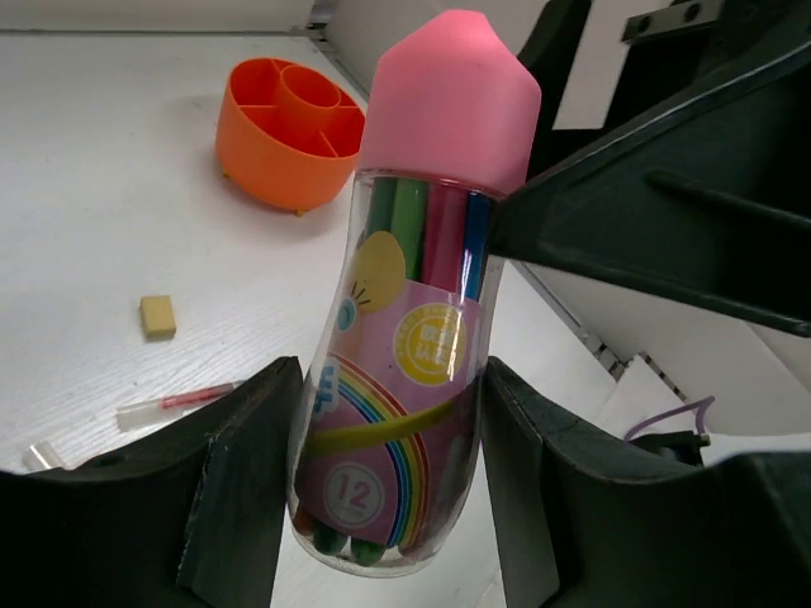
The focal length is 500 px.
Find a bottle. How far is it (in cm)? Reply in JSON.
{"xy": [384, 440], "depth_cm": 10.9}
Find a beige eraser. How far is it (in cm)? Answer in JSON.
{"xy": [156, 307], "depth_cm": 39.7}
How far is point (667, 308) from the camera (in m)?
0.67
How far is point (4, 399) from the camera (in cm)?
32.3
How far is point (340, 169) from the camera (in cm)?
49.2
